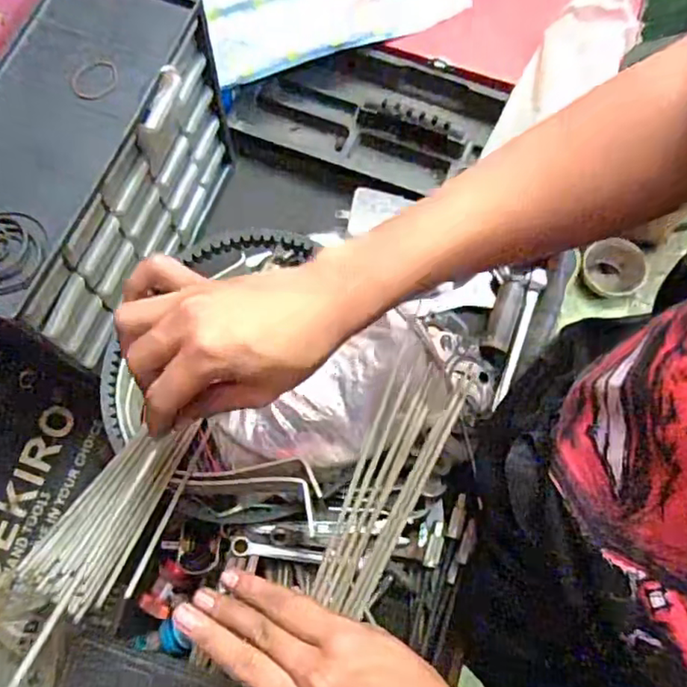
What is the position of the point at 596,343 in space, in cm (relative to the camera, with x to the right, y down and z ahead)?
(19.0, 0.1, 46.7)

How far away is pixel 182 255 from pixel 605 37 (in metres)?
0.49

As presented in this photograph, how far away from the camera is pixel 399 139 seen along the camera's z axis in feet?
2.24

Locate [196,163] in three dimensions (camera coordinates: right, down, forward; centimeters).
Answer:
(-14.1, -17.1, 57.4)

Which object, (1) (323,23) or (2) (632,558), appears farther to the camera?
(1) (323,23)

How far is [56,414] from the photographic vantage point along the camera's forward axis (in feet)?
1.87

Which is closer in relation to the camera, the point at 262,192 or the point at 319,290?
the point at 319,290

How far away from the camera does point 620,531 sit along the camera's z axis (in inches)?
12.37

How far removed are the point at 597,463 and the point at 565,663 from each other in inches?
7.80

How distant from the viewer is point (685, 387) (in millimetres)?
290

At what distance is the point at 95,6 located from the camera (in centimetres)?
48.2

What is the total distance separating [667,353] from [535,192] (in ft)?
0.37

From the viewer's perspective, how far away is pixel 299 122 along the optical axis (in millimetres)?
695

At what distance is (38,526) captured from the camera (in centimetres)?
52.6

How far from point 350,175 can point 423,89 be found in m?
0.14

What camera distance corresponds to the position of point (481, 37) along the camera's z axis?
72.5cm

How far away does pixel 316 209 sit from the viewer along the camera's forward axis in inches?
27.07

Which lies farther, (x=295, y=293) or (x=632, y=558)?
(x=295, y=293)

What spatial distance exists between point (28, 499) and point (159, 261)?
1.053 ft

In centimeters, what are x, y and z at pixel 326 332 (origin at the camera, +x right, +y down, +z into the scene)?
(-1.1, -0.6, 35.5)

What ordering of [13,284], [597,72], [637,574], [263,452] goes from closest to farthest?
[637,574] < [13,284] < [263,452] < [597,72]

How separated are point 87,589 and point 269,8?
23.75 inches

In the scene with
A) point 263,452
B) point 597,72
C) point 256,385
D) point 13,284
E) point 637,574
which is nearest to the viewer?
point 637,574
